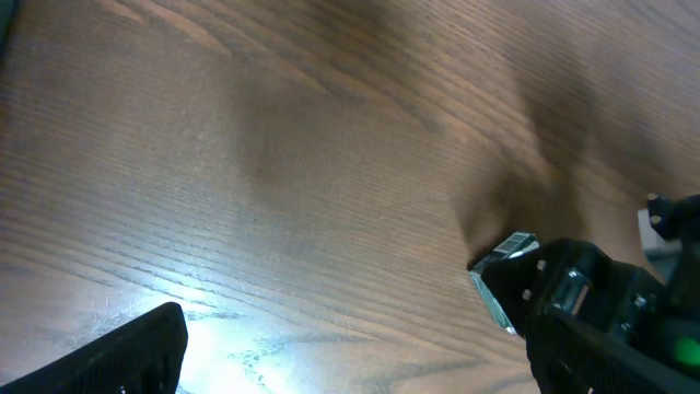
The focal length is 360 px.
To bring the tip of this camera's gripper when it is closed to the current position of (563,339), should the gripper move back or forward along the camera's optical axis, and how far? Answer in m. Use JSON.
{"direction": "back", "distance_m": 0.017}

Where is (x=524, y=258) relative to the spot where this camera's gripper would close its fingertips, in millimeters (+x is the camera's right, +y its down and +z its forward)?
(116, 7, 143)

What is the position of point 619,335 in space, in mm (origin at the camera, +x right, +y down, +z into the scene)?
(142, 73, 187)

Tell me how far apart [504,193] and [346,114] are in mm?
164

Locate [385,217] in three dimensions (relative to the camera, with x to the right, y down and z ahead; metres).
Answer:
(0.027, 0.016, 0.292)

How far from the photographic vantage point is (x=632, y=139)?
0.373m

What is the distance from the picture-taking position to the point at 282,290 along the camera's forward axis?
269 millimetres

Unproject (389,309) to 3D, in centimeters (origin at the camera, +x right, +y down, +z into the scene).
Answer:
(3.1, 9.2, 29.5)

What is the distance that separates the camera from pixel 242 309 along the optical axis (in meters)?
0.260

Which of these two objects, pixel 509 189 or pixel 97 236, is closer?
pixel 97 236

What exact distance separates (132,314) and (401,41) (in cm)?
28.8

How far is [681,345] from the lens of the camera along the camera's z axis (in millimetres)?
177

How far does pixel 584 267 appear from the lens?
203 mm

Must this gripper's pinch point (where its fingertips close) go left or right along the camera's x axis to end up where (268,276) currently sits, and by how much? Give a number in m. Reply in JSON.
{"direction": "left", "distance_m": 0.062}

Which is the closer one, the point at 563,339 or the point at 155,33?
the point at 563,339

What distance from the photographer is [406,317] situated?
29.9 centimetres

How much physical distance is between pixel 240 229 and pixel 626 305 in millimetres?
242

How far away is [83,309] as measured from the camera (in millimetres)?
230

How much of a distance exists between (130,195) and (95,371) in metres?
0.205

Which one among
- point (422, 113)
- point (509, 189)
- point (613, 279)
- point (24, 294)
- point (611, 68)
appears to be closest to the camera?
point (613, 279)

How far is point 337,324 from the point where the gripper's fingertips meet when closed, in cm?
19.8

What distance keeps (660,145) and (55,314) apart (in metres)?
0.568

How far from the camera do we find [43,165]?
0.732 ft

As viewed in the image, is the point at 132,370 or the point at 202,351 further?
the point at 202,351

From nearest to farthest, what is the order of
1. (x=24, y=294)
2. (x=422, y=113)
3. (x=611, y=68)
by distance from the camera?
1. (x=24, y=294)
2. (x=422, y=113)
3. (x=611, y=68)

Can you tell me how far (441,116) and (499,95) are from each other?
6.4cm

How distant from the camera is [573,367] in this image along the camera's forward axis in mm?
75
